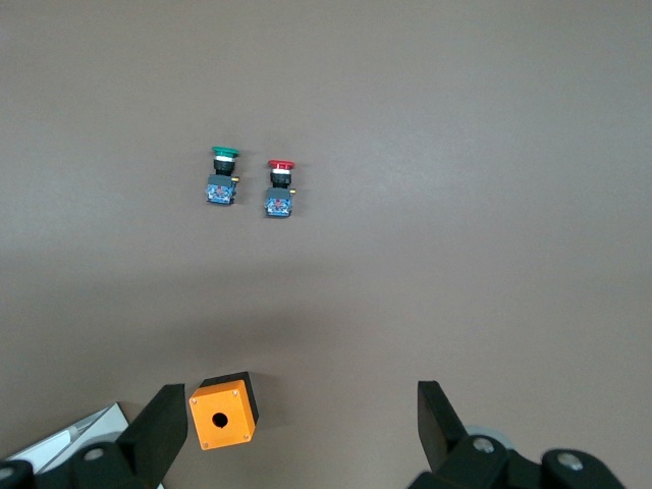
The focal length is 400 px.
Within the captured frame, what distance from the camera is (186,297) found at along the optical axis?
0.594 metres

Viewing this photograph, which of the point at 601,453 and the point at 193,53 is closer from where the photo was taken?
the point at 193,53

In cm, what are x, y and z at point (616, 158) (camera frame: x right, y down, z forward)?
(41.7, -12.7, 56.5)

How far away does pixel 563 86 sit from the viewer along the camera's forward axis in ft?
1.823

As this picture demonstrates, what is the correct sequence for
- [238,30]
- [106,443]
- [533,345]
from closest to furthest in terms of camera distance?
[106,443]
[238,30]
[533,345]

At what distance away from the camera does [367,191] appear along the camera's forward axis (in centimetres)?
57.6

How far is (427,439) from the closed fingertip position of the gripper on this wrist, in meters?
0.055

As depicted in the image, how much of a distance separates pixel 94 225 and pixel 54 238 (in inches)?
2.56

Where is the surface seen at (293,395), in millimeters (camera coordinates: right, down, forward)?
(-53, 231, 607)

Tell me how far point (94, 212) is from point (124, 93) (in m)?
0.180

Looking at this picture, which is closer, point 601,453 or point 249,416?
point 249,416

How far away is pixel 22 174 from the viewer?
579 mm

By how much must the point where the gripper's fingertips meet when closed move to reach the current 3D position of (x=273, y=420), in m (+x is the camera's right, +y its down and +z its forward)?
(-0.075, 0.212, 0.448)

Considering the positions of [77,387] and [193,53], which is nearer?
[193,53]

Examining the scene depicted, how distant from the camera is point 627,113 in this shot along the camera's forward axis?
21.96 inches

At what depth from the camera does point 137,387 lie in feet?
1.998

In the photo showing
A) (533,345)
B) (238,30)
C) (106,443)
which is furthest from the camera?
(533,345)

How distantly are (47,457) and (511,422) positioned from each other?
67.4cm

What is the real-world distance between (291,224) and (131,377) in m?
0.345

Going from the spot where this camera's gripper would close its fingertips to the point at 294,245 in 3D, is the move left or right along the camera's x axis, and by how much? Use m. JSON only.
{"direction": "left", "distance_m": 0.039}

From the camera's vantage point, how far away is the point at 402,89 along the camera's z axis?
1.836 ft

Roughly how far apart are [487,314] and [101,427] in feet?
1.903

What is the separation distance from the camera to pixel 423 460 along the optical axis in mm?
616

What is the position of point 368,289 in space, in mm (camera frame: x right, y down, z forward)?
(59, 65, 589)

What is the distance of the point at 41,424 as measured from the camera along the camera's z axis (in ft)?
2.021

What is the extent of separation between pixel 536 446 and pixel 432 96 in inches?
21.99

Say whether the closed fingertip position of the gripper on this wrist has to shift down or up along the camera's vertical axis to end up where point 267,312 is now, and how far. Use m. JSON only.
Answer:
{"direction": "down", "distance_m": 0.040}
